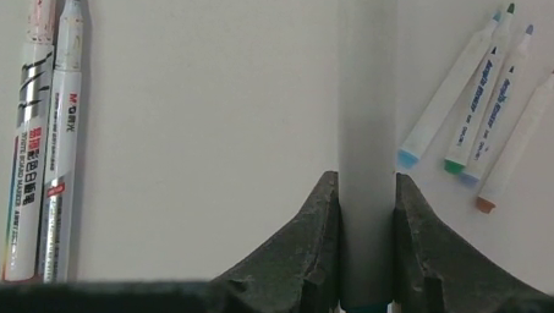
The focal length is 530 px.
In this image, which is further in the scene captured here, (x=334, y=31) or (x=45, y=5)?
(x=334, y=31)

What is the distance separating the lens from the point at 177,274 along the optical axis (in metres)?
0.263

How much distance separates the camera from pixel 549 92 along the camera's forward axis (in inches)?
13.05

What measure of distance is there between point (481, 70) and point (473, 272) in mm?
254

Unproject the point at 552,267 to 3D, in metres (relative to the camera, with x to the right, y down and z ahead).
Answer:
(0.207, 0.085, 0.373)

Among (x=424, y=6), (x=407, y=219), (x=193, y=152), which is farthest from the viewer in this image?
(x=424, y=6)

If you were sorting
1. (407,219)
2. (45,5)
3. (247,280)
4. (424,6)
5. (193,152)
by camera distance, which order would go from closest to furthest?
(247,280) < (407,219) < (45,5) < (193,152) < (424,6)

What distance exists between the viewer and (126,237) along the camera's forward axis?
250 millimetres

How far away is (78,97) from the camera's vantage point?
0.227 metres

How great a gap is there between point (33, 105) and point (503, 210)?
278mm

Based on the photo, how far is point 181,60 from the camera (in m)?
0.243

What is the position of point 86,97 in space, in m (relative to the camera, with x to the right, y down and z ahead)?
(-0.076, -0.025, 0.232)

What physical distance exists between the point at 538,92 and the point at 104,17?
0.870ft

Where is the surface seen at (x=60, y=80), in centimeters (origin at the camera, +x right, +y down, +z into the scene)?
(-8.3, -3.0, 22.2)

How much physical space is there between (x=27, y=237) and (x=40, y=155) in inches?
1.31

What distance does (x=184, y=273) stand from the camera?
264mm

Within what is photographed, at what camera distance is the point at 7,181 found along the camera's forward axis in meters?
0.229

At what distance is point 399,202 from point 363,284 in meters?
0.019

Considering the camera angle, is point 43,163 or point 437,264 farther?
point 43,163

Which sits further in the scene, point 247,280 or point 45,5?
point 45,5

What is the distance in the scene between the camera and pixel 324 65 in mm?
269

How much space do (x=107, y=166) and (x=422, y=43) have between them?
17.4 centimetres

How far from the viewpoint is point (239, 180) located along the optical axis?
264mm
